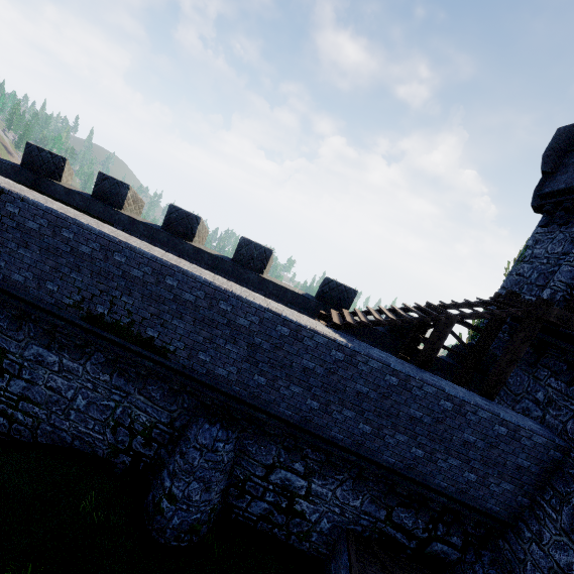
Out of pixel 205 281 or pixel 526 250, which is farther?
pixel 526 250

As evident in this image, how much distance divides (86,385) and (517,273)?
1615 cm

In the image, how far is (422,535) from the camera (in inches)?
358

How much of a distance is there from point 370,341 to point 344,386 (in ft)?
13.8

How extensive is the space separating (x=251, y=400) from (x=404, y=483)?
469 cm

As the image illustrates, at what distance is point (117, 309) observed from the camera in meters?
8.55

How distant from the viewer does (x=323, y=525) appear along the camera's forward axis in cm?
935

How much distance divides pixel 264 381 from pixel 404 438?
3.93 m

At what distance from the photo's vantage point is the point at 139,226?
40.5 feet

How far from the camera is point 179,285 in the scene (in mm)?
8313

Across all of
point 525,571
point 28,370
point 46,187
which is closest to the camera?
point 525,571

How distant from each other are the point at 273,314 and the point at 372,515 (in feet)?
22.1

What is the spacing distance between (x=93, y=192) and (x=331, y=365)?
1123cm

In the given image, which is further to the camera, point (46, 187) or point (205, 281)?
point (46, 187)

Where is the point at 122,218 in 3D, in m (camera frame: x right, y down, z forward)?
(-6.20, -2.56, 12.37)

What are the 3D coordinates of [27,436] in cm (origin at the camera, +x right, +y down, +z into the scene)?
(-807, 468, 991)

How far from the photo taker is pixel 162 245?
12350mm

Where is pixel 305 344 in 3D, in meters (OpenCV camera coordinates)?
(0.47, 1.49, 8.20)

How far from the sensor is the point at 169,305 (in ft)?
27.6

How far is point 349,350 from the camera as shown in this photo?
811cm

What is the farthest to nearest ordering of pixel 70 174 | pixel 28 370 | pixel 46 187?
pixel 70 174 → pixel 46 187 → pixel 28 370

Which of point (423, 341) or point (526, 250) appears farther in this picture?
point (526, 250)

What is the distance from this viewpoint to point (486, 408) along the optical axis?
798 cm
